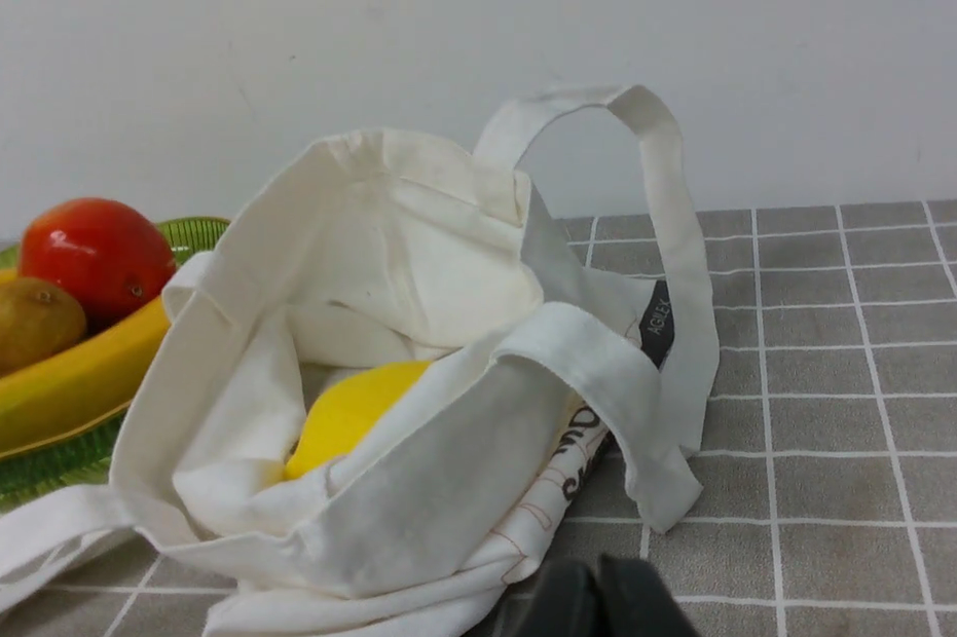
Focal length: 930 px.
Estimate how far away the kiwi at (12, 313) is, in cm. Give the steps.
Real size ≈ 4.1 cm
Opposite edges: (0, 286), (33, 362)
Size in pixels = √((33 - 0)² + (362 - 286)²) = 83 px
Depth = focal length · real size / size in pixels = 930 · 4.1 / 83 = 45.9 cm
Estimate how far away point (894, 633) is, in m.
0.304
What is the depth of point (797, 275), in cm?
49.4
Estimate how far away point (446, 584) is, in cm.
29.6
